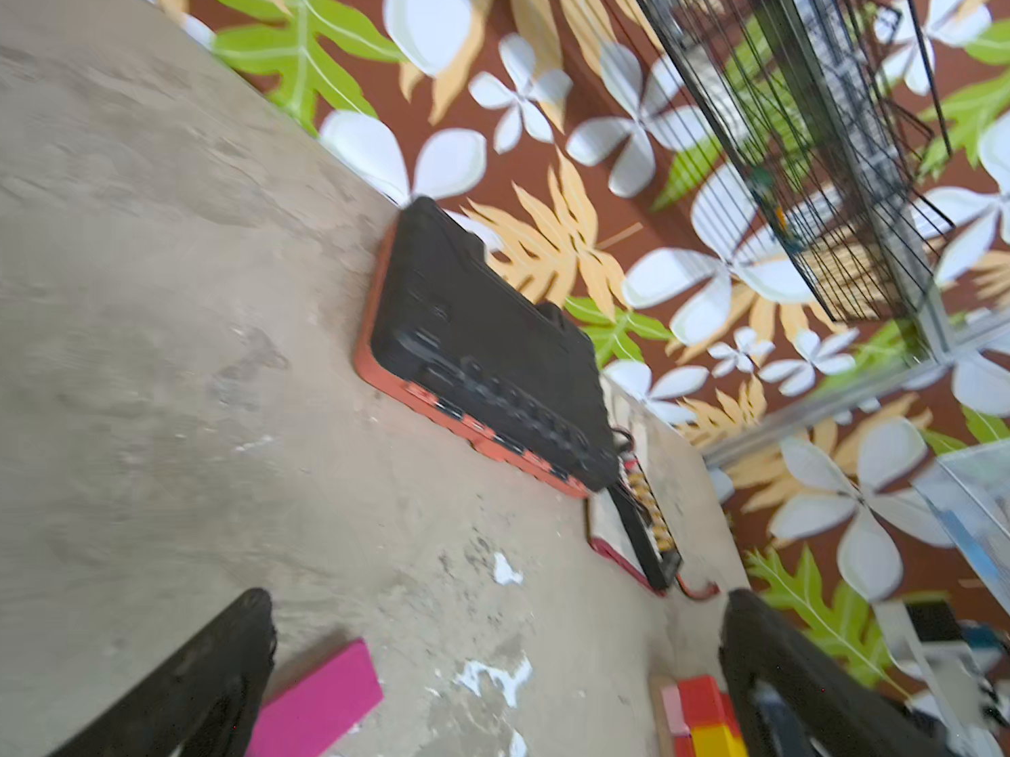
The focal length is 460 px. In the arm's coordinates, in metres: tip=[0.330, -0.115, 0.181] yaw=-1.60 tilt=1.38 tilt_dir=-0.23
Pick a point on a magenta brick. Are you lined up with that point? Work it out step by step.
Magenta brick: pixel (315, 710)
Going straight down, the gripper lands at: (178, 752)
Offset right in the picture ≈ 0.044 m
Offset up in the picture ≈ 0.016 m
Picture right, in the arm's axes = (cos(yaw), sin(yaw)) = (cos(-1.60), sin(-1.60)) = (-0.029, -1.000)
Picture up, in the arm's axes = (-sin(yaw), cos(yaw)) = (1.000, -0.029)
Move = offset right * picture right + offset up * picture up = 0.044 * (-0.029, -1.000) + 0.016 * (1.000, -0.029) = (0.015, -0.044) m
New position = tip + move = (0.330, -0.115) + (0.015, -0.044) = (0.345, -0.159) m
Distance to move = sqrt(0.015^2 + (-0.044)^2) = 0.046 m
Lined up (within 0.02 m)? 0.046 >= 0.02, so no
